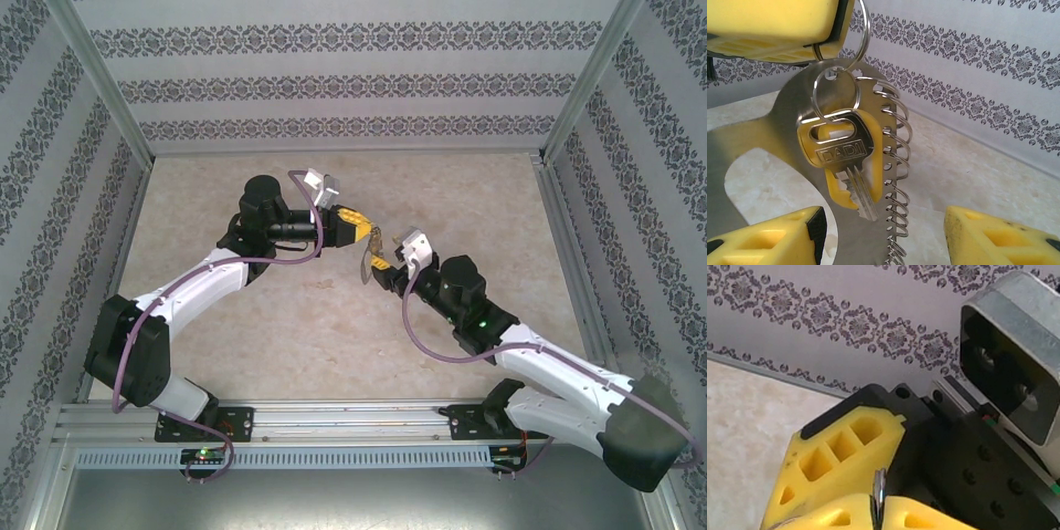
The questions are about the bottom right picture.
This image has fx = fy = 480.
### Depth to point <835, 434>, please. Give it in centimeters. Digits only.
18.1

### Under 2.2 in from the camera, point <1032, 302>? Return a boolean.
false

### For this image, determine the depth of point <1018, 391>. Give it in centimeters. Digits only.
14.8

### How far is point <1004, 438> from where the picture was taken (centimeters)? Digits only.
18.7

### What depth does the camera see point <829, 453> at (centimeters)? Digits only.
17.7

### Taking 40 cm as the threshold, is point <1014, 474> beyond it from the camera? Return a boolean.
false

